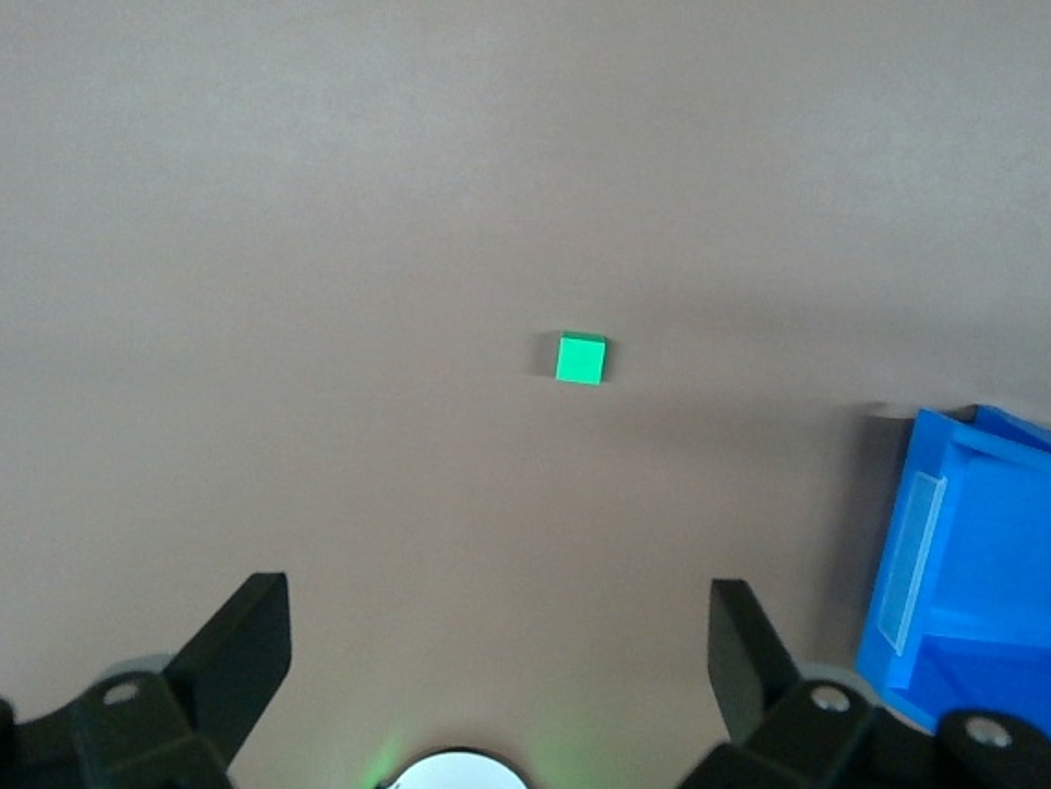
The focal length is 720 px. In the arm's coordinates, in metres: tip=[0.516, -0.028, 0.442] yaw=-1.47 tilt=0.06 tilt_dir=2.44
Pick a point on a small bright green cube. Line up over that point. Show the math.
Small bright green cube: pixel (583, 351)
Going straight down, the gripper lands at: (556, 364)
Offset right in the image ≈ 0.022 m
Offset up in the image ≈ 0.010 m
Image right, in the arm's axes = (cos(yaw), sin(yaw)) = (cos(-1.47), sin(-1.47)) = (0.101, -0.995)
Image up, in the arm's axes = (-sin(yaw), cos(yaw)) = (0.995, 0.101)
Move = offset right × image right + offset up × image up = 0.022 × (0.101, -0.995) + 0.010 × (0.995, 0.101) = (0.012, -0.021) m
Target = tip + move = (0.516, -0.028) + (0.012, -0.021) = (0.528, -0.049) m
Distance to move = √(0.012² + (-0.021)²) = 0.024 m
Already lined up (within 0.02 m)? 0.024 ≥ 0.02, so no
